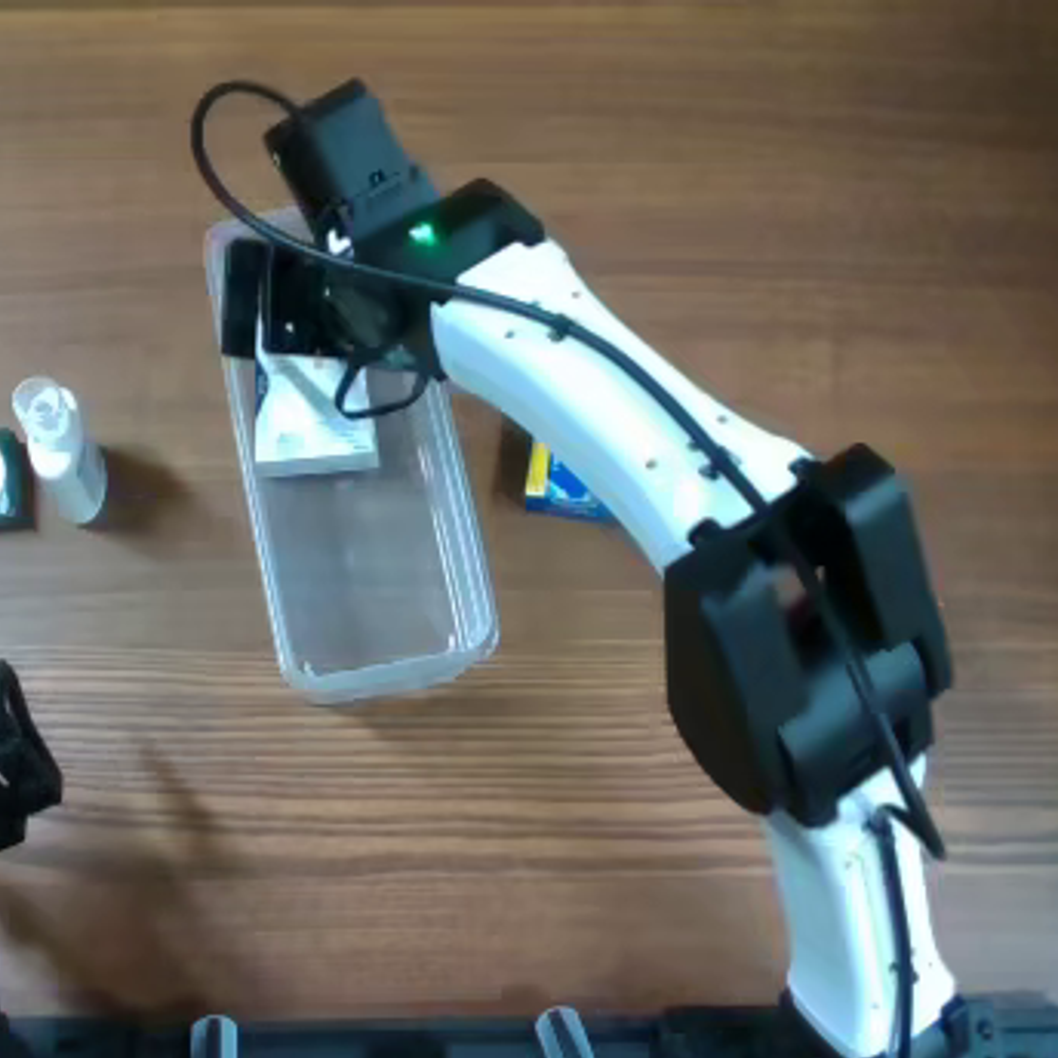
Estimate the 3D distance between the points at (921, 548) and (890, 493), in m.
0.028
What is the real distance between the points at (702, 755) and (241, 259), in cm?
39.8
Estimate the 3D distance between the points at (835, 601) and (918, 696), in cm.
4.7
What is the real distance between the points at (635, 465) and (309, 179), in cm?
25.5
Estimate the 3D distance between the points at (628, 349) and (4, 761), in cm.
38.0
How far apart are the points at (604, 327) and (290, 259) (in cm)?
26.4
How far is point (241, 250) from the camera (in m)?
0.802
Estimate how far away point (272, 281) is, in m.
0.788
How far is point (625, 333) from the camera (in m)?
0.573
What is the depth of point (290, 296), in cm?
79.1
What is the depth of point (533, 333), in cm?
58.3
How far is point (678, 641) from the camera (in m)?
0.524
